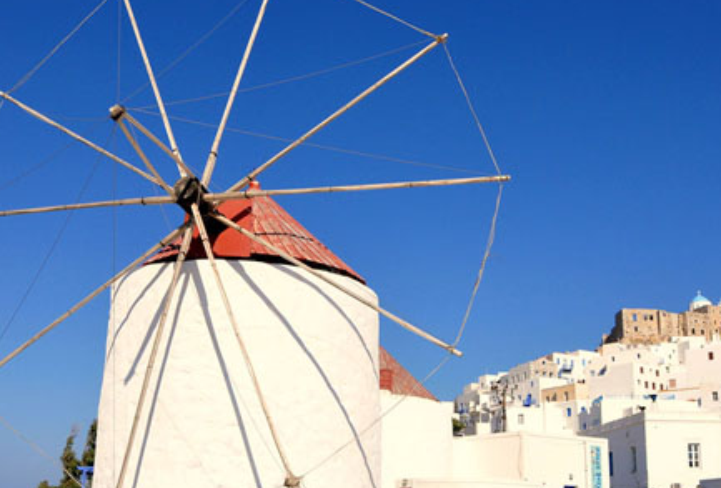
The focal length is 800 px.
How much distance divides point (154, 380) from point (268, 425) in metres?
2.07

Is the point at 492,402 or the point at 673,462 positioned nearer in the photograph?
the point at 673,462

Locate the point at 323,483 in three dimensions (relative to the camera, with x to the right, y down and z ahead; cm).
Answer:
(-57, 374, 1239)

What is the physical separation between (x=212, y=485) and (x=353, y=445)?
8.06ft

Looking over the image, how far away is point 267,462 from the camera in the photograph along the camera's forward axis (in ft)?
39.1

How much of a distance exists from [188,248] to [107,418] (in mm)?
3029

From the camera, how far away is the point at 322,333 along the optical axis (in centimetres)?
1297

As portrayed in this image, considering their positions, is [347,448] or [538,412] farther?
[538,412]

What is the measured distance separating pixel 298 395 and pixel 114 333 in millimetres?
3360

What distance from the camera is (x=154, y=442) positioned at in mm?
12102

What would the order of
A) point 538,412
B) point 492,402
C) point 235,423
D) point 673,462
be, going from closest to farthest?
point 235,423 → point 673,462 → point 538,412 → point 492,402

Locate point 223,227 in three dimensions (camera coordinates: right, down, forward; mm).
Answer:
(-2214, -258, 13268)

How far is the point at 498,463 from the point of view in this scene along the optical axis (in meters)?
25.7

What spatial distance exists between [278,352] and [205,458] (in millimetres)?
1904

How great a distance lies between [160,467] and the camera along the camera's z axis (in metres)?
12.0

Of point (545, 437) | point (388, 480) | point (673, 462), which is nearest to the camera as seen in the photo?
point (388, 480)

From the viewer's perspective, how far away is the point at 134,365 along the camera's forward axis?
12.7m

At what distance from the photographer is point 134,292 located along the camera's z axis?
1321cm

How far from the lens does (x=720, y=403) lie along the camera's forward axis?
46433mm

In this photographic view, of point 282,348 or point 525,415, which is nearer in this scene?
point 282,348

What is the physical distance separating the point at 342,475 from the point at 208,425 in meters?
2.32

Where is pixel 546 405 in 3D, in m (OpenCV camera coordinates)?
(9.77, 8.48, 41.31)

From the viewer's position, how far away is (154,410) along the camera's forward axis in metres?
12.3
